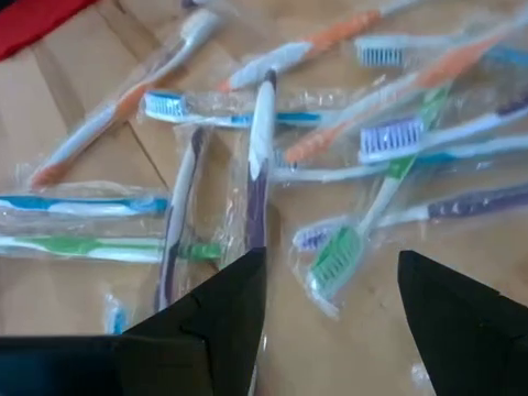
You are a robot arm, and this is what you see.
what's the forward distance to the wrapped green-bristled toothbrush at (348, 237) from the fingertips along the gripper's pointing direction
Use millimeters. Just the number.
45
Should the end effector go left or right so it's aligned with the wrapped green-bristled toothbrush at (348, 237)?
right
